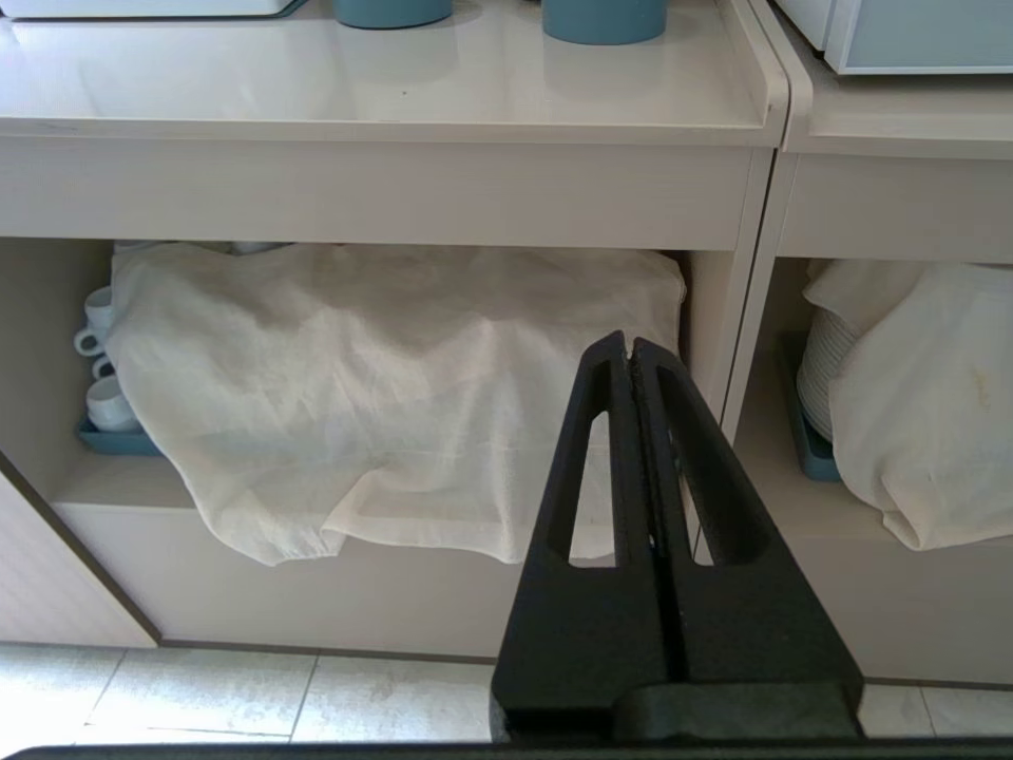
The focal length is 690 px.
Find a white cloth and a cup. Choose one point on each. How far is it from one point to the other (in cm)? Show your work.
White cloth: pixel (345, 373), depth ≈ 79.9 cm
Cup: pixel (107, 404), depth ≈ 87.8 cm
Gap across the image ≈ 33.8 cm
Depth gap = 87.8 - 79.9 = 7.9 cm
Total distance = sqrt(gap across the image^2 + depth gap^2) = sqrt(33.8^2 + 7.9^2) = 34.7 cm
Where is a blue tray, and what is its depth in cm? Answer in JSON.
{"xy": [815, 447], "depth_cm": 87.1}
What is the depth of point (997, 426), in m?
0.769
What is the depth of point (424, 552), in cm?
88.2
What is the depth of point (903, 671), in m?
1.024
